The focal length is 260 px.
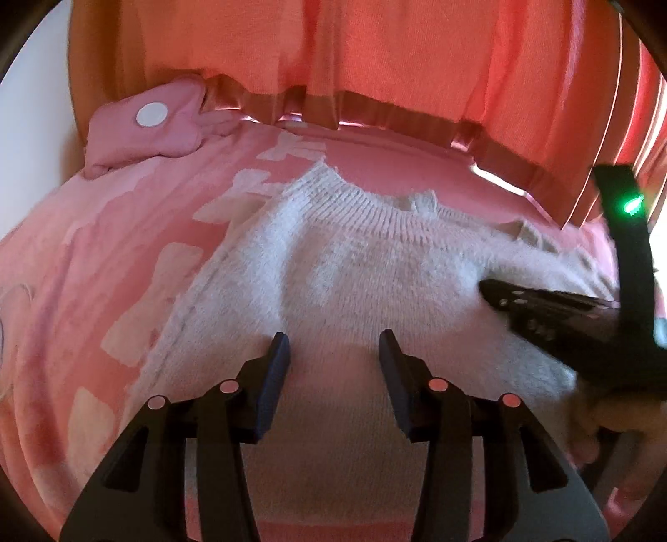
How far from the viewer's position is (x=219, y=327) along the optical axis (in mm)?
125

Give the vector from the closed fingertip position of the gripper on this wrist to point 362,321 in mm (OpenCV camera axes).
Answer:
(16, -9, 15)

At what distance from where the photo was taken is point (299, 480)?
86 mm

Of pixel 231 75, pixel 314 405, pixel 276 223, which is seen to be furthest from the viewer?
pixel 231 75

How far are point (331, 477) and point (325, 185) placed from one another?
230mm

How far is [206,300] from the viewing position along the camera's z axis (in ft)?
0.435

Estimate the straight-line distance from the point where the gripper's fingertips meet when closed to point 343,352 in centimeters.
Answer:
0.7

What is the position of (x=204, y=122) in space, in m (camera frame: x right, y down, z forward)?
(-0.205, -0.242, 0.317)

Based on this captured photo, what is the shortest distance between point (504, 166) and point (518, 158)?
3.7 centimetres

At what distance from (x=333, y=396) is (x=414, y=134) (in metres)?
0.468

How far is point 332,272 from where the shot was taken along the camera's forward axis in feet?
0.553

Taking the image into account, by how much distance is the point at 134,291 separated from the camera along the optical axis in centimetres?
15.1

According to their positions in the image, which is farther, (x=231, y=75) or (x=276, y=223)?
(x=231, y=75)

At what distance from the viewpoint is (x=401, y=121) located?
395 millimetres

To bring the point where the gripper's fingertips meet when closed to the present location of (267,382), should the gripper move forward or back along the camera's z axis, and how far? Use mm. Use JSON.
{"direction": "back", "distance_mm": 49}

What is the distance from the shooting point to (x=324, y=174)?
246mm

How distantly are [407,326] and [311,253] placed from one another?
0.081 meters

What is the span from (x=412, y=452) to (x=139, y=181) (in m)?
0.375

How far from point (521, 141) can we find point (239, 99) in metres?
0.505

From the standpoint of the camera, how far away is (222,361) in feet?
0.373

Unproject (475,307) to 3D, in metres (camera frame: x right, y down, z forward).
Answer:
(0.100, 0.023, 0.163)

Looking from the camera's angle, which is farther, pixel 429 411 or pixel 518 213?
pixel 518 213

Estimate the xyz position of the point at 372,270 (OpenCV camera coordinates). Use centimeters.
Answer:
(2.6, -0.3, 17.4)

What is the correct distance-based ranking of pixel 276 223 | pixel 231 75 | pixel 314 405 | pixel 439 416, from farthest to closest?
pixel 231 75 > pixel 276 223 > pixel 314 405 > pixel 439 416

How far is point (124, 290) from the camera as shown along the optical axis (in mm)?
150

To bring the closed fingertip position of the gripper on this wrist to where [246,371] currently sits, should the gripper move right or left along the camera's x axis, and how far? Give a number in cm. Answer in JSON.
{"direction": "left", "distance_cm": 3.2}

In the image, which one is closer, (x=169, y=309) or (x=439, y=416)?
(x=439, y=416)
